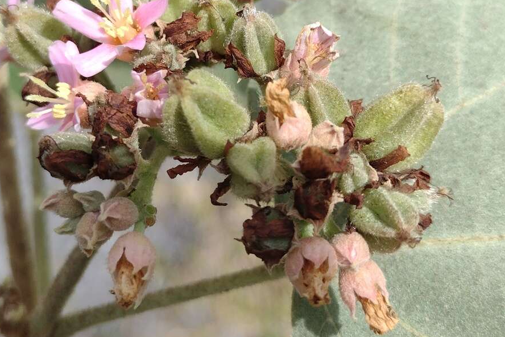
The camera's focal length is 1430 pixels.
Input: Give the depth of the flower cluster @ (214,117) relative to the camera.
a) 16.2 cm
b) 7.5 cm
Output: a
Input: Guess how far the green stem @ (161,300) is from the lens.
a) 9.1 cm
b) 17.2 cm
c) 4.8 cm
d) 2.6 cm
Output: b
Input: What depth would a depth sensor at the camera report for the green seed capsule @ (202,115)?
a) 9.3 cm
b) 16.2 cm
Output: b
Input: What distance separates the green stem @ (161,300) from the flower cluster @ (214,117)?
a) 0.6 cm
b) 2.5 cm
c) 1.3 cm
d) 5.0 cm
Output: b
Input: How far off is the spot at (499,165) from whoever took this picture?
a) 17.1 cm
b) 25.4 cm
c) 55.7 cm
d) 37.6 cm
Output: a
